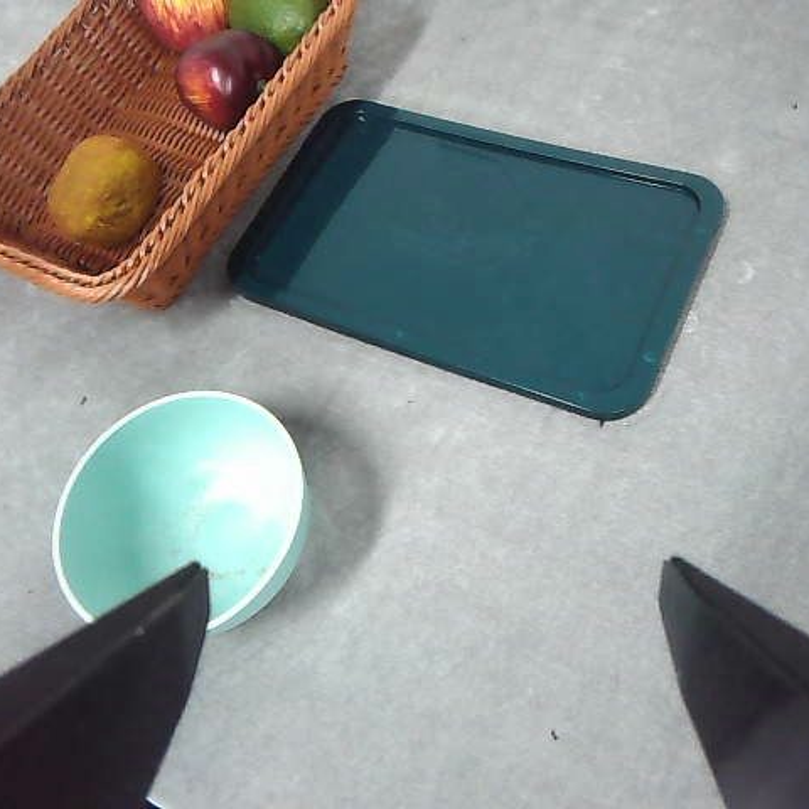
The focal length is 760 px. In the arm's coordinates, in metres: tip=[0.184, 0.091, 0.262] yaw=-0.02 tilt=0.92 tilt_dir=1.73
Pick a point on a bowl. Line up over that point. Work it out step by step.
Bowl: pixel (194, 479)
Spot straight below the gripper: (554, 748)
Gap right in the image ≈ -0.182 m
Gap up in the image ≈ 0.132 m
Image right, in the arm's axes = (cos(yaw), sin(yaw)) = (cos(-0.02), sin(-0.02)) = (1.000, -0.020)
Image up, in the arm's axes = (-sin(yaw), cos(yaw)) = (0.020, 1.000)
Move = gap right × image right + gap up × image up = -0.182 × (1.000, -0.020) + 0.132 × (0.020, 1.000) = (-0.179, 0.136) m
New position = tip + move = (0.184, 0.091) + (-0.179, 0.136) = (0.005, 0.227) m
Length of the move = √((-0.179)² + 0.136²) = 0.225 m
Lined up to begin with (within 0.02 m)? 0.225 ≥ 0.02, so no
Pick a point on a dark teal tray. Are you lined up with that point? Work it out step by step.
Dark teal tray: pixel (531, 268)
Spot straight below the gripper: (554, 748)
Gap right in the image ≈ 0.006 m (measured in the arm's xy plane; from this camera angle, the point appears left of the landing spot)
Gap up in the image ≈ 0.248 m
Image right, in the arm's axes = (cos(yaw), sin(yaw)) = (cos(-0.02), sin(-0.02)) = (1.000, -0.020)
Image up, in the arm's axes = (-sin(yaw), cos(yaw)) = (0.020, 1.000)
Move = gap right × image right + gap up × image up = 0.006 × (1.000, -0.020) + 0.248 × (0.020, 1.000) = (0.011, 0.248) m
New position = tip + move = (0.184, 0.091) + (0.011, 0.248) = (0.195, 0.339) m
Length of the move = √(0.011² + 0.248²) = 0.248 m
Lined up (within 0.02 m)? 0.248 ≥ 0.02, so no
